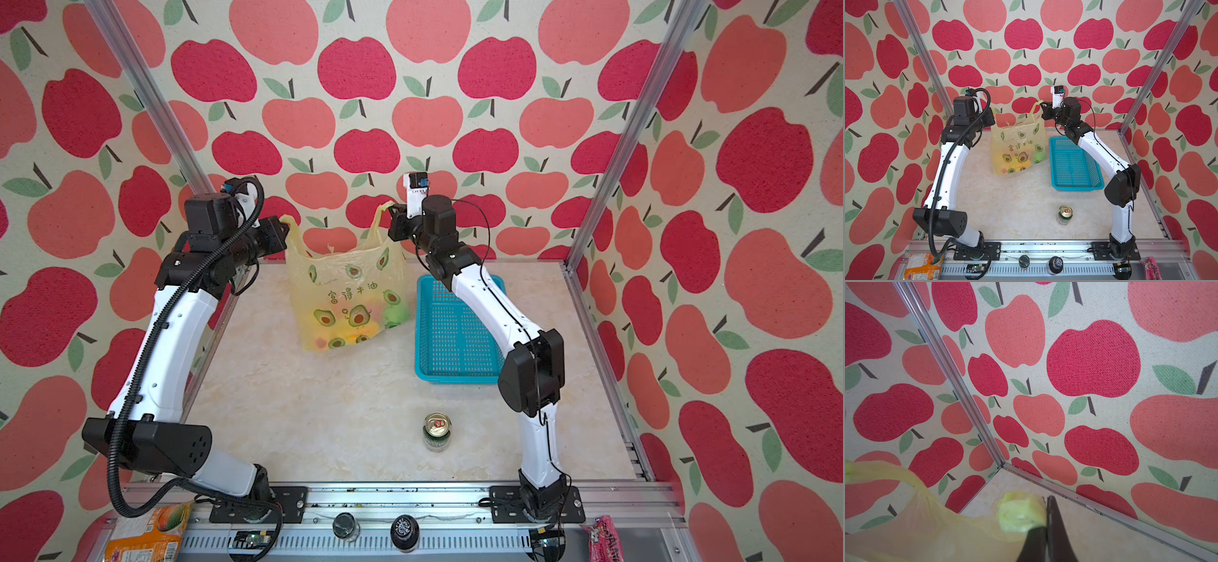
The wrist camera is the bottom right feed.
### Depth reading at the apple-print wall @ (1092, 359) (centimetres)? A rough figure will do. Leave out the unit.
28

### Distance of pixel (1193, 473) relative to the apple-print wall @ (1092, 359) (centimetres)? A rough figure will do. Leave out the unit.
27

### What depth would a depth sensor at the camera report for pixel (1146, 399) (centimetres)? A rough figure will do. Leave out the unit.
26

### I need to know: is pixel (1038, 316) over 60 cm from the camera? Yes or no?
no

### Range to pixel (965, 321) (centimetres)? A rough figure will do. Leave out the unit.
44

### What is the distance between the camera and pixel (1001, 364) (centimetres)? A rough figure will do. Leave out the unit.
44

